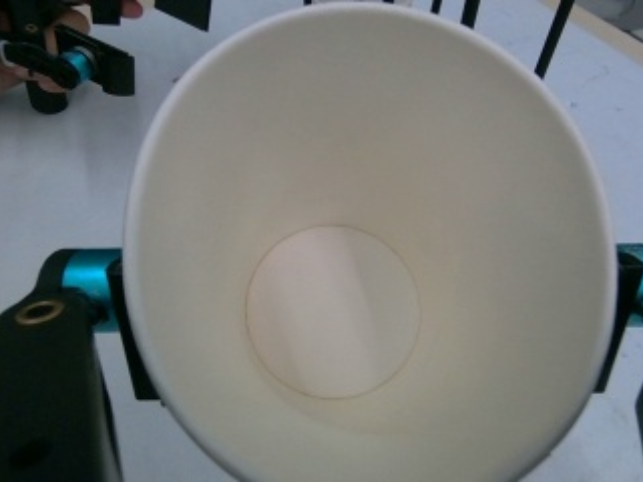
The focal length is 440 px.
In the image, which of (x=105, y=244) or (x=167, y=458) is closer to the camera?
(x=167, y=458)

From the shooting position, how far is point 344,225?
123mm

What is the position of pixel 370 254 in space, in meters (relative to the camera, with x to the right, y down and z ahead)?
(0.014, 0.004, 0.121)

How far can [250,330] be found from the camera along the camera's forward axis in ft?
0.369

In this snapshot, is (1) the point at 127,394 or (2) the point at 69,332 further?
(1) the point at 127,394

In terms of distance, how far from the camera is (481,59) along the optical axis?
7.5cm

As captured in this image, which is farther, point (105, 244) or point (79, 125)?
point (79, 125)

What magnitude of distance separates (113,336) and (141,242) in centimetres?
16.8

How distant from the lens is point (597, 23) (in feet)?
1.461

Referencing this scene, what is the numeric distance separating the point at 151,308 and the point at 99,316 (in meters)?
0.022

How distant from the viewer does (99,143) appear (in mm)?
296

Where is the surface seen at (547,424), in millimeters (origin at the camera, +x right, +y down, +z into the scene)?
(33, 27, 63)

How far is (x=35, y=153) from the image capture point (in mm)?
289

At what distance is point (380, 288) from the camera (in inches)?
4.63

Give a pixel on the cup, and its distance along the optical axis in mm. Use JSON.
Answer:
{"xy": [366, 250], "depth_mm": 121}

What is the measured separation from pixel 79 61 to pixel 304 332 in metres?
0.190

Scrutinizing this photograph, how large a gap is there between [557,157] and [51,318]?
8.8cm

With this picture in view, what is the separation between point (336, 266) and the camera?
120 mm
